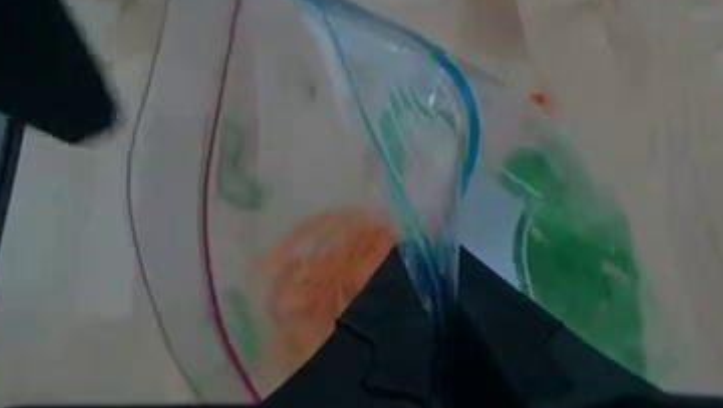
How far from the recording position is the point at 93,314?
404mm

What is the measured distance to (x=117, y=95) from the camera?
1.555 ft

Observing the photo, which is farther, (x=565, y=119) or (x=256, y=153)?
(x=256, y=153)

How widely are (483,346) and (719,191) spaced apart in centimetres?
27.8

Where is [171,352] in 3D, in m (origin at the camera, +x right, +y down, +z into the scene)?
(-0.108, 0.084, 0.374)

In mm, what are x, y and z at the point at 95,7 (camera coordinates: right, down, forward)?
(-221, -164, 529)

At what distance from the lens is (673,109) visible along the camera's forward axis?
1.063 ft

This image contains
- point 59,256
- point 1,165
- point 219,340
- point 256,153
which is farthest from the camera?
point 1,165

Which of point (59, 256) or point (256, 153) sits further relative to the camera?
point (59, 256)

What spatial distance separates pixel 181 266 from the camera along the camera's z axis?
1.289 ft

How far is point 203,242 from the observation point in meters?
0.39

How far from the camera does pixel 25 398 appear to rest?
397 millimetres

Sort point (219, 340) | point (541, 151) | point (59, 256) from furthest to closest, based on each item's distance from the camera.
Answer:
point (59, 256) > point (219, 340) > point (541, 151)

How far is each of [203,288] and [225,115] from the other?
0.380ft

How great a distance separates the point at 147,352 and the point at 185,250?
0.06 meters

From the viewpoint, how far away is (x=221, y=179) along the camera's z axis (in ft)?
1.33

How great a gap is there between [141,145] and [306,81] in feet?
0.42

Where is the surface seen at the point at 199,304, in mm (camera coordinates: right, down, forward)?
(-93, 57, 378)

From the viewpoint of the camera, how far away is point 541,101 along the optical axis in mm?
352

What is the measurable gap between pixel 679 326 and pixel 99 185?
1.188 feet

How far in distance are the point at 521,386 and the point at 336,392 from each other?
0.02 m

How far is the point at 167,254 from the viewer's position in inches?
15.79

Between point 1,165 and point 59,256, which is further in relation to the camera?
point 1,165
